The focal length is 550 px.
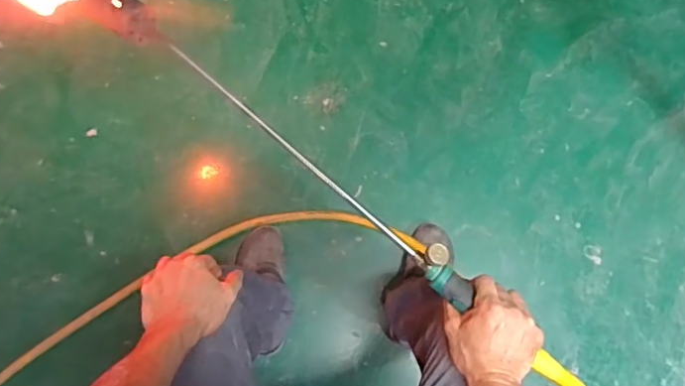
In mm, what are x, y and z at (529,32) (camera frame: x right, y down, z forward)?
(418, -359, 1240)

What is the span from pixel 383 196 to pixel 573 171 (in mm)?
410

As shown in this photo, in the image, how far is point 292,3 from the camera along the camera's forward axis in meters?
1.24

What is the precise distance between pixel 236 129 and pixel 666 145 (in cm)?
91.1

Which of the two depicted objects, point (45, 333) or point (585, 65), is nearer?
point (45, 333)

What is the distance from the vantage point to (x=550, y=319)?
3.634 ft

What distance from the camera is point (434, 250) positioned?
0.60 meters

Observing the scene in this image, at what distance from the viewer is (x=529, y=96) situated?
1213 mm

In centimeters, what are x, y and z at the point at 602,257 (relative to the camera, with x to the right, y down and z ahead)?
(53.4, 13.2, 114.9)

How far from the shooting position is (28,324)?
43.07 inches

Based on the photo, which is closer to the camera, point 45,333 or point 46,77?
point 45,333

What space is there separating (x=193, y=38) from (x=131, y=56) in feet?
0.46

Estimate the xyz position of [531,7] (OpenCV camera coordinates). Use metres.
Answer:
(0.427, -0.419, 1.252)

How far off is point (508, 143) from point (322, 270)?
478 millimetres

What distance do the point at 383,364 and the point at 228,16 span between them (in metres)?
0.82

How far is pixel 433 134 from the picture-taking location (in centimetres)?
118.5

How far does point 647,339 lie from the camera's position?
3.631ft

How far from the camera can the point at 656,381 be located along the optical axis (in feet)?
3.57

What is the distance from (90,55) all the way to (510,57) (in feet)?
3.04

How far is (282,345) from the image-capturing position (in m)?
1.10
